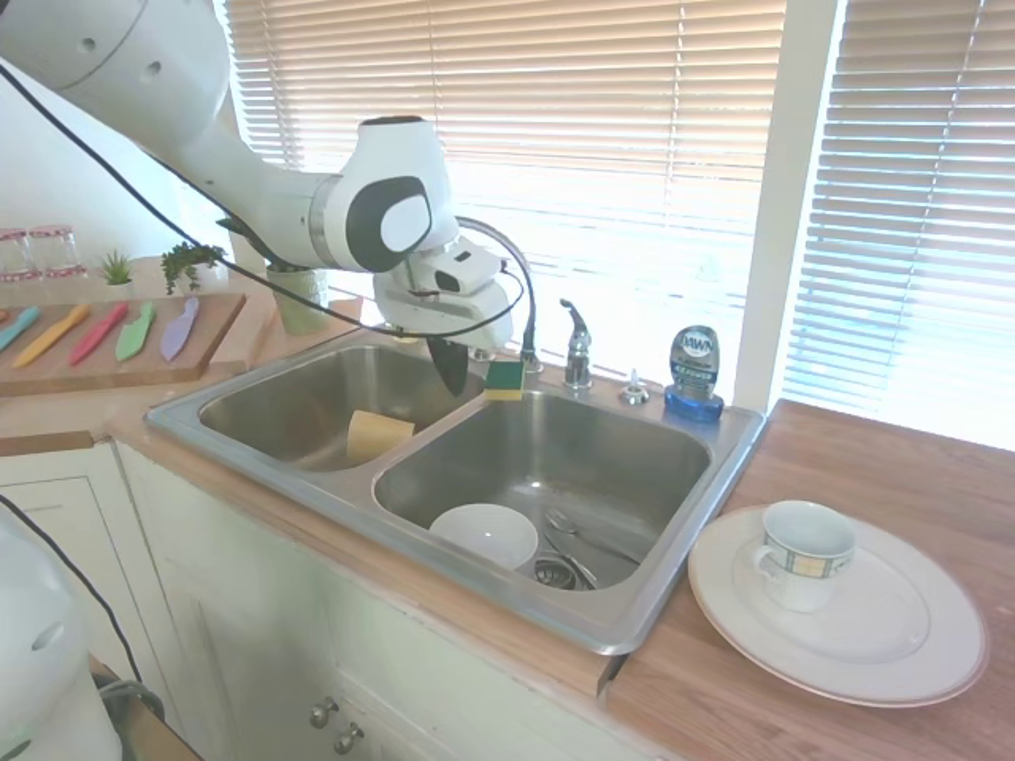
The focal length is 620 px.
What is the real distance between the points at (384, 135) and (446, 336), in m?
0.254
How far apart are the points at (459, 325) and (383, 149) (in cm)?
21.6
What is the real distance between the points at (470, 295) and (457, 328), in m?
0.066
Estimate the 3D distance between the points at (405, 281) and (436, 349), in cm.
12.6
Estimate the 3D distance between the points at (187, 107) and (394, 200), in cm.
20.3
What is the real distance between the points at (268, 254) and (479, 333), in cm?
24.0
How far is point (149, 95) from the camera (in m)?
0.393
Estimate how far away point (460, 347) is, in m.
0.790
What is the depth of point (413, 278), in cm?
69.6
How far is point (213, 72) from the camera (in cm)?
41.0
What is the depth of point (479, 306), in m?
0.683
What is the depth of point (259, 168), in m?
0.596
